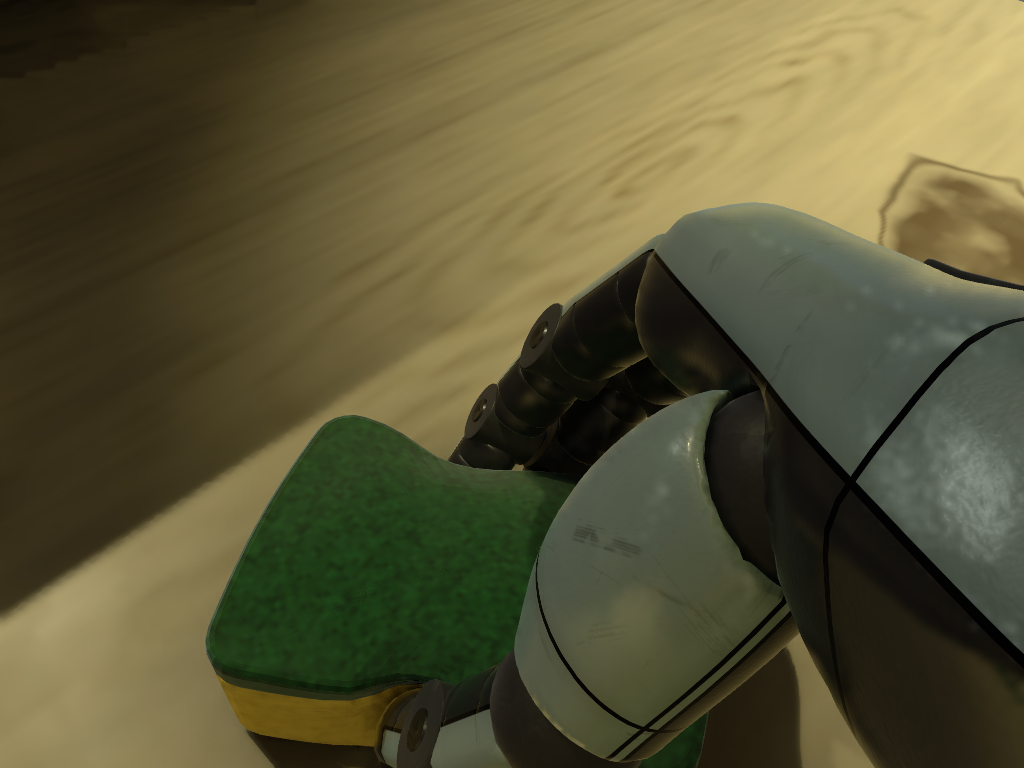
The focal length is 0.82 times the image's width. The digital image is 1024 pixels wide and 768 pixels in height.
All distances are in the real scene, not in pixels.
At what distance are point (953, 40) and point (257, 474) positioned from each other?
41.5cm

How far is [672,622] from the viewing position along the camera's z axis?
0.297 ft

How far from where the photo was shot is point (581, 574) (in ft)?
0.316

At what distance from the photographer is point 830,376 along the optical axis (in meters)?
0.078

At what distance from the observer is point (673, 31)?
425 millimetres

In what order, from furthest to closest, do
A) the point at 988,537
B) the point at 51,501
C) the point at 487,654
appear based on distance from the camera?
the point at 51,501 → the point at 487,654 → the point at 988,537

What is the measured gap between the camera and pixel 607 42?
41.2cm

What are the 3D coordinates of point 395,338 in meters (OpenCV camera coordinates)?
(-0.036, -0.014, 0.258)

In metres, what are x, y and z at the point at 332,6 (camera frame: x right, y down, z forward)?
(-0.091, -0.191, 0.426)

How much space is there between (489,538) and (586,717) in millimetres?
72

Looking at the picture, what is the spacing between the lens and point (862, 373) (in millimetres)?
75

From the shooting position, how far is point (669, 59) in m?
0.403

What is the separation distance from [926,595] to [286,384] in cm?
20.6

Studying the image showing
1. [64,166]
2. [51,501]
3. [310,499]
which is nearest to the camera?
[310,499]

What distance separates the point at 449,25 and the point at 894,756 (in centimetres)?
41.2

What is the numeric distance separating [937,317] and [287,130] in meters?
0.311

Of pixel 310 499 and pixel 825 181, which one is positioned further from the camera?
pixel 825 181

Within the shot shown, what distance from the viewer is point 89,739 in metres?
0.171

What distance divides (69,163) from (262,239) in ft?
0.298

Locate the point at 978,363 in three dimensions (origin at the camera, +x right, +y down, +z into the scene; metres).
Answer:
(0.037, -0.002, 0.067)

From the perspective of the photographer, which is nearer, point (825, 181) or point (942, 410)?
point (942, 410)

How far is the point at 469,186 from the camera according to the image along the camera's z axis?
0.318 meters
